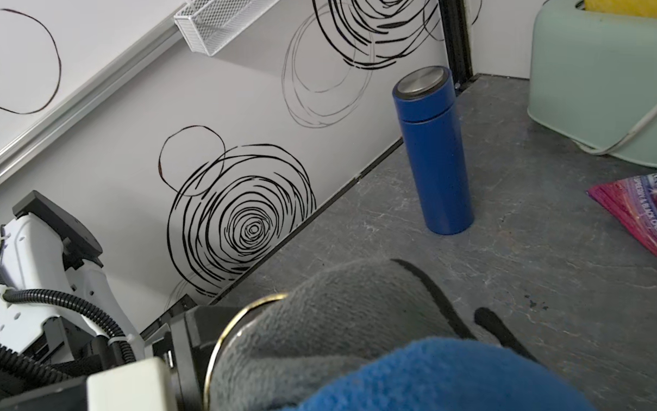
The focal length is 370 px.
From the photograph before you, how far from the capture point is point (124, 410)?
0.083 meters

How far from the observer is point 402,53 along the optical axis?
2.591 feet

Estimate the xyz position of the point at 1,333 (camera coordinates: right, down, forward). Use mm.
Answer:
(-247, 90, 223)

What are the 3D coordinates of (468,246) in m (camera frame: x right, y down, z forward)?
(0.184, 0.056, 0.565)

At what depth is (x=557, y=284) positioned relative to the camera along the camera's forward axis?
491 mm

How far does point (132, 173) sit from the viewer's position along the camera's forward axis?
544mm

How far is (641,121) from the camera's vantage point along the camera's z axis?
19.71 inches

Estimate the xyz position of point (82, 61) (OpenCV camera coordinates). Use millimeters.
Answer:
(-340, -187, 453)

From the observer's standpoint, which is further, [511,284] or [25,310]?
[511,284]

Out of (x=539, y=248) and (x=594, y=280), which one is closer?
(x=594, y=280)

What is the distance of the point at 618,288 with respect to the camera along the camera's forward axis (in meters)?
0.471

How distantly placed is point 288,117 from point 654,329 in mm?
532

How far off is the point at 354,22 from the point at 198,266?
0.508 meters

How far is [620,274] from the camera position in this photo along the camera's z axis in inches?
18.93

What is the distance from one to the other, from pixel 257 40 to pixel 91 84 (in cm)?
27.1

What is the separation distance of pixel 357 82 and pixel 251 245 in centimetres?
36.1

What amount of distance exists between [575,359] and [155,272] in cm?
59.9

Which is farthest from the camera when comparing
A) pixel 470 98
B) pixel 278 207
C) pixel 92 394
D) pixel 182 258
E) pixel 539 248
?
pixel 470 98

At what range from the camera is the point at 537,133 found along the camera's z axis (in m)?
0.671

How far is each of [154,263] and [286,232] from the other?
279 millimetres

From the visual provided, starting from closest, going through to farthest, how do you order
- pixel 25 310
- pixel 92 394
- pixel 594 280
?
1. pixel 92 394
2. pixel 25 310
3. pixel 594 280

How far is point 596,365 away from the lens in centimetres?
42.4

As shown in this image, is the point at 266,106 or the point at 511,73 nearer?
the point at 266,106
